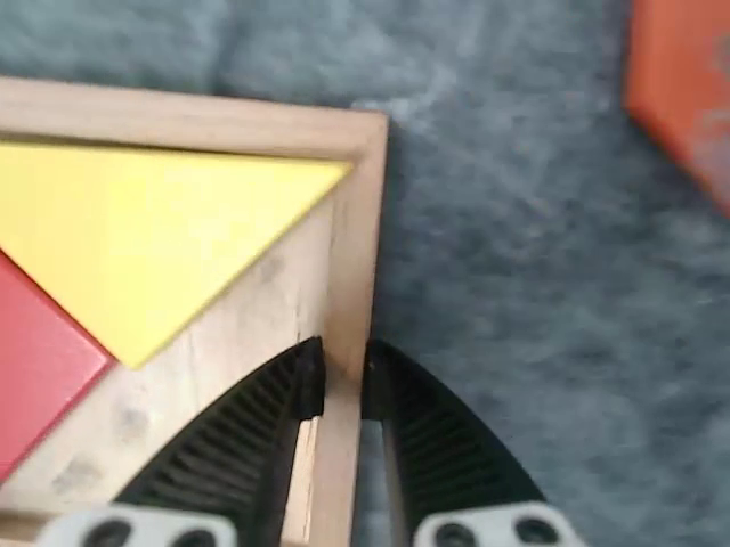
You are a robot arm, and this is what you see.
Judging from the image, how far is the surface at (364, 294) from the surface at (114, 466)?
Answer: My estimate is 3 inches.
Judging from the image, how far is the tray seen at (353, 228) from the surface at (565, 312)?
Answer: My estimate is 2 inches.
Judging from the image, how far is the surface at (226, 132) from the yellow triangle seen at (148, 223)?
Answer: My estimate is 1 inch.
